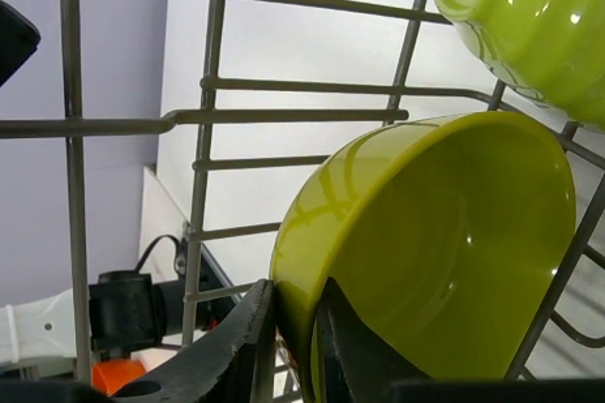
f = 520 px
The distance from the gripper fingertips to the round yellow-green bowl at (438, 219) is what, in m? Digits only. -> 0.073
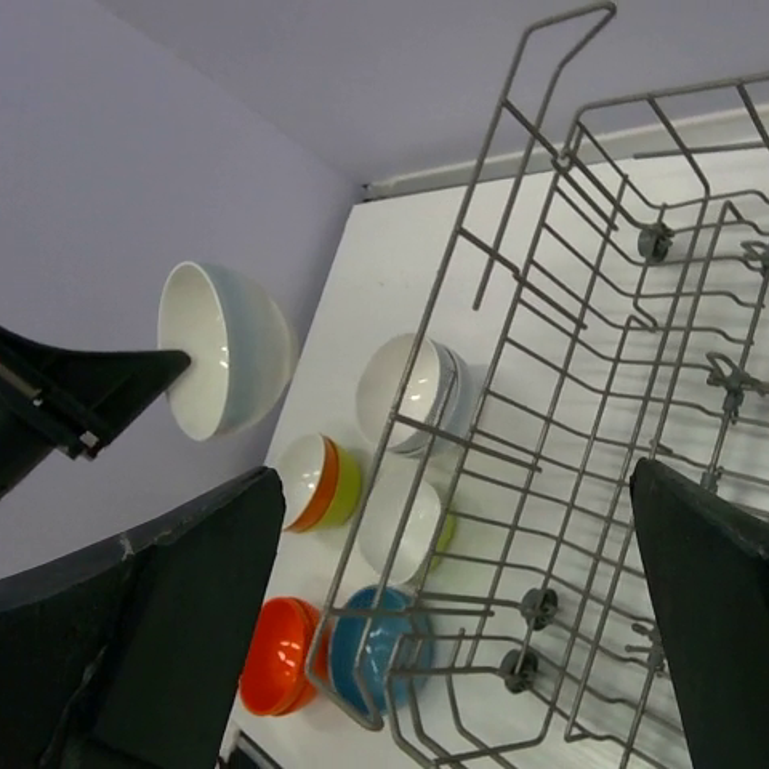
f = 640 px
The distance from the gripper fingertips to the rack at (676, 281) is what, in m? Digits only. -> 0.426
